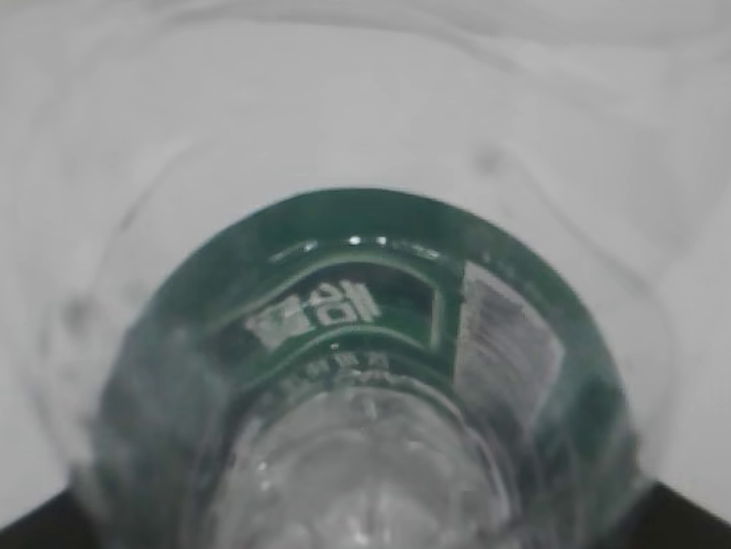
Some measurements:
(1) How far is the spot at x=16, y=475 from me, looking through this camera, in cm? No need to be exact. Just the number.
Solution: 15
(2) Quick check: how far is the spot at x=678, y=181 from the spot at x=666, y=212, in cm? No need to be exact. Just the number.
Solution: 2
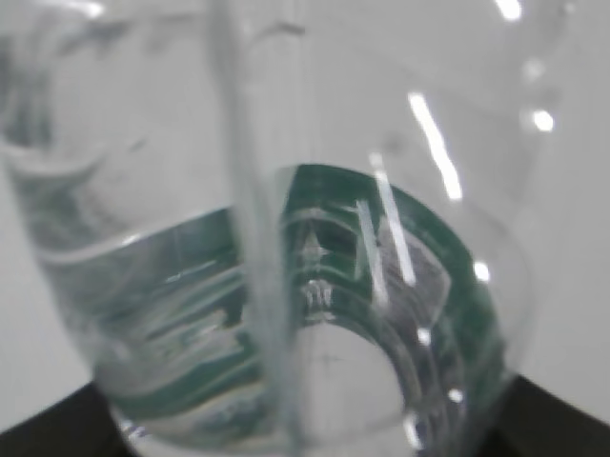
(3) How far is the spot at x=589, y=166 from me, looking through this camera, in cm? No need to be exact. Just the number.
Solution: 27
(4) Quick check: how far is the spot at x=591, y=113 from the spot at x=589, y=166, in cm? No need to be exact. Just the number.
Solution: 3
